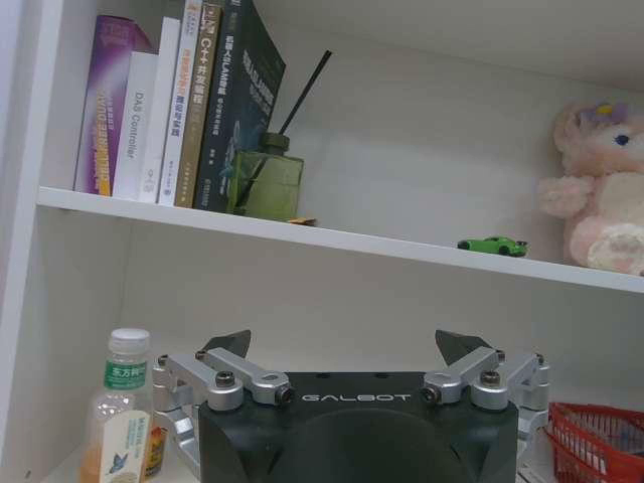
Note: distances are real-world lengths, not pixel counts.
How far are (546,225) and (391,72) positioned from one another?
36.8cm

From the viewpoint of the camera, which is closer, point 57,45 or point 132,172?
point 57,45

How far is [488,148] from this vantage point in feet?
2.174

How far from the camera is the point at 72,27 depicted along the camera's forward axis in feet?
1.316

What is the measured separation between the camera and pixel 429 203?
2.161 ft

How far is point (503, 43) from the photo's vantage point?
0.590 metres

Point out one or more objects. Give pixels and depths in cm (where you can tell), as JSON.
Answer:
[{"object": "capped bottle", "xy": [118, 422], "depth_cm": 40.2}, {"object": "green glass reed diffuser", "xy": [267, 184]}]

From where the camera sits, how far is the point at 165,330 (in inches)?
24.98

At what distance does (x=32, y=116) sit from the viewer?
1.254 feet

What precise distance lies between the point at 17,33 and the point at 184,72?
0.375 m

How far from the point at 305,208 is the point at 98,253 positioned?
30.4cm

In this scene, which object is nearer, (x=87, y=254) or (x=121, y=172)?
(x=121, y=172)

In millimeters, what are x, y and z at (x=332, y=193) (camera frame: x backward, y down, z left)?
(-646, -87, -16)

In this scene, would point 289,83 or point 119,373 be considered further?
point 289,83

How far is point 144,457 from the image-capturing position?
42.5cm

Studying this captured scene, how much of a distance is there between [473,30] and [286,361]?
0.580 m

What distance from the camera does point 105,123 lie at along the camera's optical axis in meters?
0.444

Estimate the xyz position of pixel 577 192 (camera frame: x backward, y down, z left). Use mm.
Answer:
(-566, -78, -366)
